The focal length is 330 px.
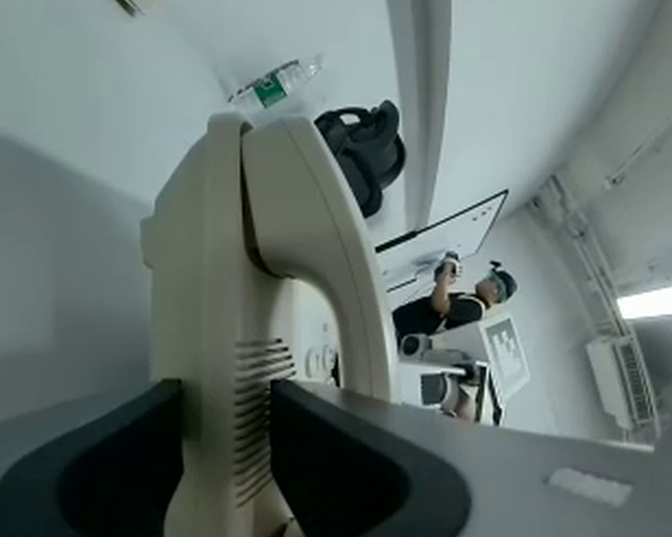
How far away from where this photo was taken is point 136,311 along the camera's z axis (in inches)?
6.92

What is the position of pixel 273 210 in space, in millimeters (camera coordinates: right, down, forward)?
(-20, -19, 109)

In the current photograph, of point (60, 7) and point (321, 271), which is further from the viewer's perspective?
point (60, 7)

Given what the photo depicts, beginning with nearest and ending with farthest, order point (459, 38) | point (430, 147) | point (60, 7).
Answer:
point (60, 7) < point (459, 38) < point (430, 147)

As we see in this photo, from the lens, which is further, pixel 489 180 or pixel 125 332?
pixel 489 180

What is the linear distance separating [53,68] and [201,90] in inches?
14.91

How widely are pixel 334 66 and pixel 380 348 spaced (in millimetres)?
1251

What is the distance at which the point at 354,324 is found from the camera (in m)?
0.113

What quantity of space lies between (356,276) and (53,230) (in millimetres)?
151

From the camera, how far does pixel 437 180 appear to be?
6.882 feet

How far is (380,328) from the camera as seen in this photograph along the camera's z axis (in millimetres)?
114

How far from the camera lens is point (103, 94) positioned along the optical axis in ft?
0.670

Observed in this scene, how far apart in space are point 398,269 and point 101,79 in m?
2.390

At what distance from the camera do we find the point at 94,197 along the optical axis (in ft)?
0.543

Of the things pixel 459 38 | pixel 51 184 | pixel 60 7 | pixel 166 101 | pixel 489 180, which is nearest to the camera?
pixel 51 184

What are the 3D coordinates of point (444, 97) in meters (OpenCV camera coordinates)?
(0.504, -0.721, 1.373)

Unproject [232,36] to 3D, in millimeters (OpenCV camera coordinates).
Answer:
(-263, -683, 793)

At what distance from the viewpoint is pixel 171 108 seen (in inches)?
13.13

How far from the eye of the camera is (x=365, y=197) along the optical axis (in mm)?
1119

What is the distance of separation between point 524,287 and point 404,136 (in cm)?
327.8

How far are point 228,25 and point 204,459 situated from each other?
1.029 metres

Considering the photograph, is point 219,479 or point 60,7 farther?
point 60,7

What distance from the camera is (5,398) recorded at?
0.080m
